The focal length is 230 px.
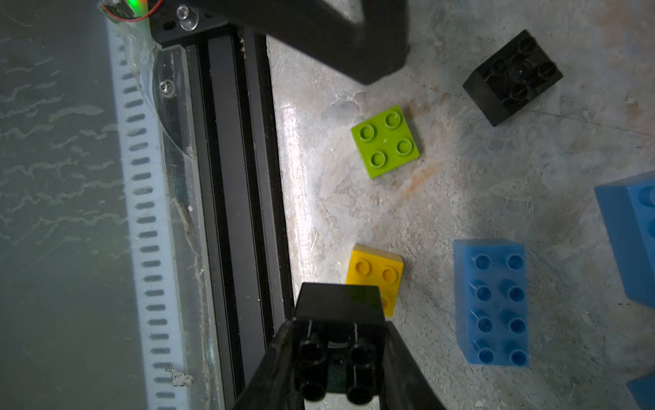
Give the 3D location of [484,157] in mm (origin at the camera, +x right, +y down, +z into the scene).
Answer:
(93, -26, 142)

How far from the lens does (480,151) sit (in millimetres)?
143

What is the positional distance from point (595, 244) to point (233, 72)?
0.256 metres

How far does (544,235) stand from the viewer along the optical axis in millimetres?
139

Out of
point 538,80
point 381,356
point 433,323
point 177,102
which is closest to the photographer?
point 381,356

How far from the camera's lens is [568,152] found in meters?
0.135

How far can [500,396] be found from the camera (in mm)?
148

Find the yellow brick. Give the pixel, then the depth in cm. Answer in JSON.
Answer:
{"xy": [376, 270], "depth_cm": 14.0}

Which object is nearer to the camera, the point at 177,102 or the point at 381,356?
the point at 381,356

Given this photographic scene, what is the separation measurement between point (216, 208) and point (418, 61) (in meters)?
0.171

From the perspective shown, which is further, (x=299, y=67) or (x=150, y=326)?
(x=150, y=326)

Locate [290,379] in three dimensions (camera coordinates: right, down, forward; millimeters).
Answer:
(-14, 54, 75)

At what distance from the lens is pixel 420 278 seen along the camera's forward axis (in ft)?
0.500

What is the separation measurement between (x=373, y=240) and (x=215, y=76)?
162 millimetres

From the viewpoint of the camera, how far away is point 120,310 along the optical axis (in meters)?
0.193

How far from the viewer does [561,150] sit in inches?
5.32

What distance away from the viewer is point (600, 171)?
13.2cm

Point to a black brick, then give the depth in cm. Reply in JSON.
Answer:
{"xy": [336, 312], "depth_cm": 8.3}

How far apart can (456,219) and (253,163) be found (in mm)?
145
